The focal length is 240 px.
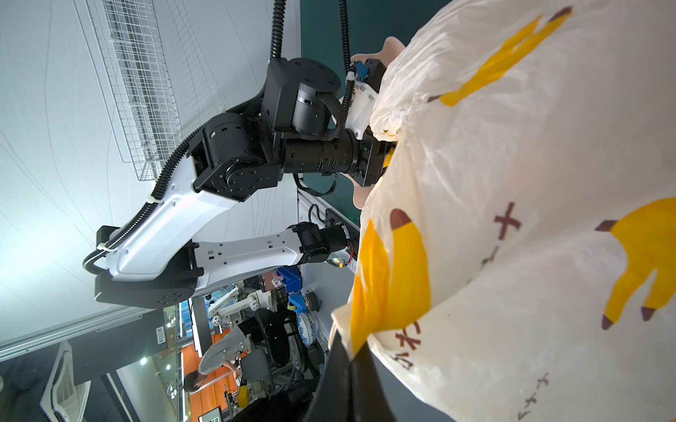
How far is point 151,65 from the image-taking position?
20.63 inches

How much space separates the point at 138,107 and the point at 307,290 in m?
0.77

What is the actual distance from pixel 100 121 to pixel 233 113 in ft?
1.67

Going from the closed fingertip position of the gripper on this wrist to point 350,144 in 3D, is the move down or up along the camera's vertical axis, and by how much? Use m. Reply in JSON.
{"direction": "up", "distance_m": 0.126}

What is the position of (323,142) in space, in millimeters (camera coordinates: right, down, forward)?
(-30, -72, 293)

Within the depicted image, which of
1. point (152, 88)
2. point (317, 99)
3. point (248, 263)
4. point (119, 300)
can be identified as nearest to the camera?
point (317, 99)

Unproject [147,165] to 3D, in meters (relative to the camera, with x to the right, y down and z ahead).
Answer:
(-0.500, -0.093, 0.591)

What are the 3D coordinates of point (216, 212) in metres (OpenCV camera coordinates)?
(-0.151, 0.008, 0.274)

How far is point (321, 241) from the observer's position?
546 millimetres

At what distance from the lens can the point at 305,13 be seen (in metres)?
0.64

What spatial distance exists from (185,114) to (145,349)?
0.74 meters

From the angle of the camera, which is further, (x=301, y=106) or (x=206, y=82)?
(x=206, y=82)

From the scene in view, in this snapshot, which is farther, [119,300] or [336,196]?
[336,196]

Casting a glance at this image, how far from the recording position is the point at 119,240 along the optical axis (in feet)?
0.93

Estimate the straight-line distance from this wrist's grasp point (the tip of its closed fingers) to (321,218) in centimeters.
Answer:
66.0

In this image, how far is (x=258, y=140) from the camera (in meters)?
0.25

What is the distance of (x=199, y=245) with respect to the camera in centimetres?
39.7

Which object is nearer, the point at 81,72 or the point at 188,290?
the point at 188,290

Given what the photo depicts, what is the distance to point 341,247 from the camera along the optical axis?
0.59 meters

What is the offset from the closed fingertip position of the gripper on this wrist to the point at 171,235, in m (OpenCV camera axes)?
(-0.211, -0.016, 0.191)

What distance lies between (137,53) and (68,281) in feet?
1.86

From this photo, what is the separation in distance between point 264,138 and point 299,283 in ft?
2.95

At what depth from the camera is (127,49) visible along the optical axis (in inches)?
19.48

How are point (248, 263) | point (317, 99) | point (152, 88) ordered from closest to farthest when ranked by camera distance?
1. point (317, 99)
2. point (248, 263)
3. point (152, 88)

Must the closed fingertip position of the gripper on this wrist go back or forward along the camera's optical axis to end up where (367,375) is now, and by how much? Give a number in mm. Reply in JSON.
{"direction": "back", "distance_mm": 25}

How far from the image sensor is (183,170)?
256 mm

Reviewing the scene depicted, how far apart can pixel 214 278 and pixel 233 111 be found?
0.889 feet
